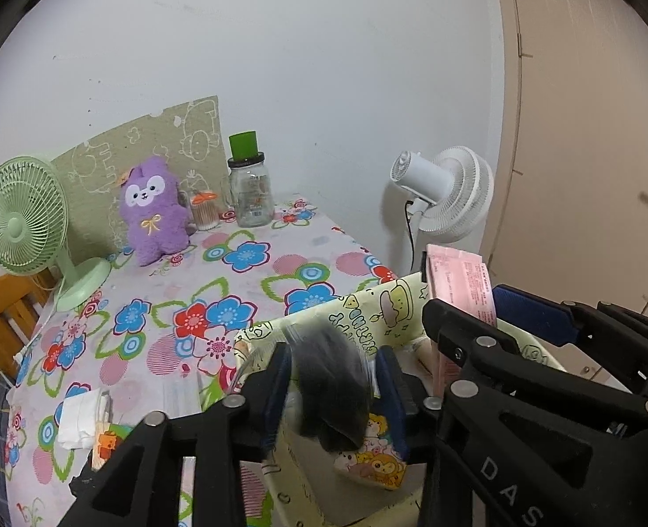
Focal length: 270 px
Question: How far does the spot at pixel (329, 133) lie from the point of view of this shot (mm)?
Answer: 650 millimetres

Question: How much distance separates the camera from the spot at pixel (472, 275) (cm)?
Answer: 13.4 centimetres

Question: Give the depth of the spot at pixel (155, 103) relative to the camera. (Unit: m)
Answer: 0.427 metres

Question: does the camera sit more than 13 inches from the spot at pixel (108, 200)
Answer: Yes

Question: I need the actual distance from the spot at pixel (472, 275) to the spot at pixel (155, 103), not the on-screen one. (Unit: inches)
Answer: 25.3 inches

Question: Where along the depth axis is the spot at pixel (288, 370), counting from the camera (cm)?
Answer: 9.7 centimetres

